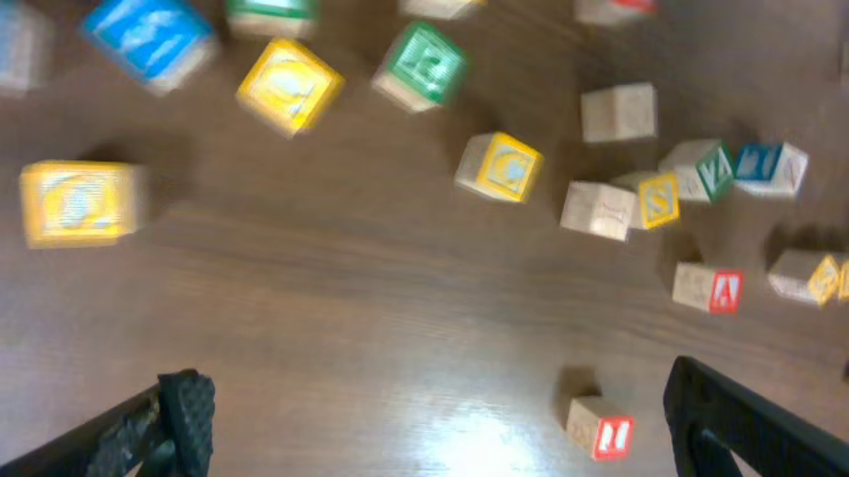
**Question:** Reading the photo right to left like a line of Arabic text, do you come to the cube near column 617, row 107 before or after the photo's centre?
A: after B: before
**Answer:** B: before

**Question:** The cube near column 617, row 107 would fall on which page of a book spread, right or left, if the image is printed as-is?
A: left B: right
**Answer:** B: right

